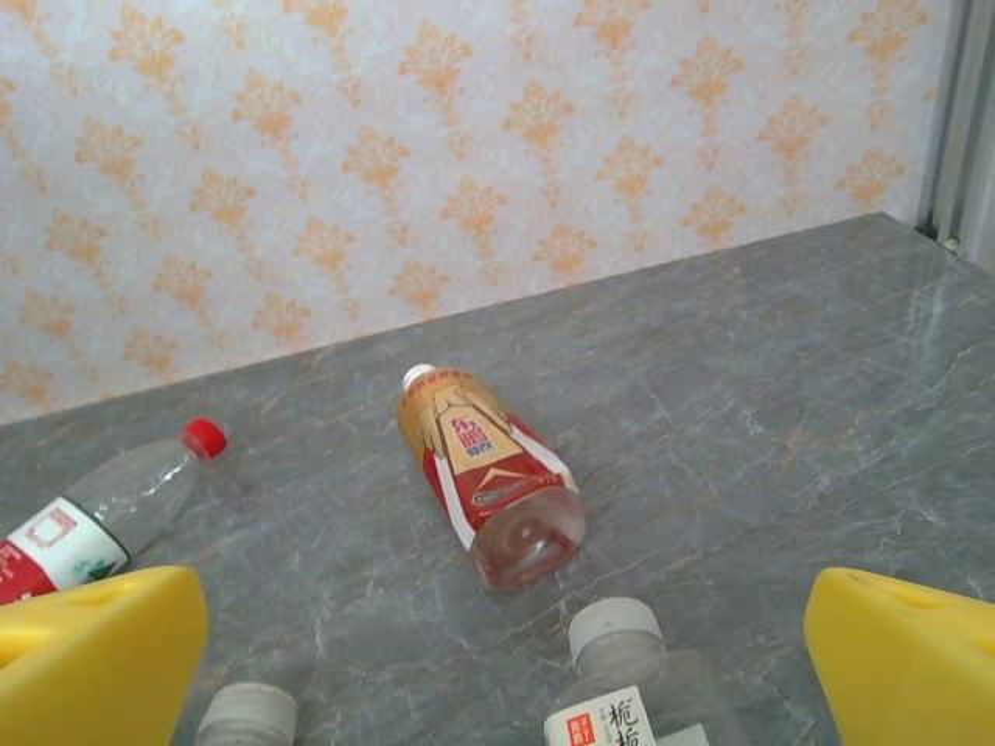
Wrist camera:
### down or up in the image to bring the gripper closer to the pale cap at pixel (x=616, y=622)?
down

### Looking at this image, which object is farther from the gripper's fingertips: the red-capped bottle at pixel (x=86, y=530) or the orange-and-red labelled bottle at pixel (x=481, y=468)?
the red-capped bottle

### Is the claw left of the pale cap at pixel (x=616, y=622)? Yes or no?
yes

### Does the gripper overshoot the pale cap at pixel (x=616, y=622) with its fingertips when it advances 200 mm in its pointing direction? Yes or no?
yes

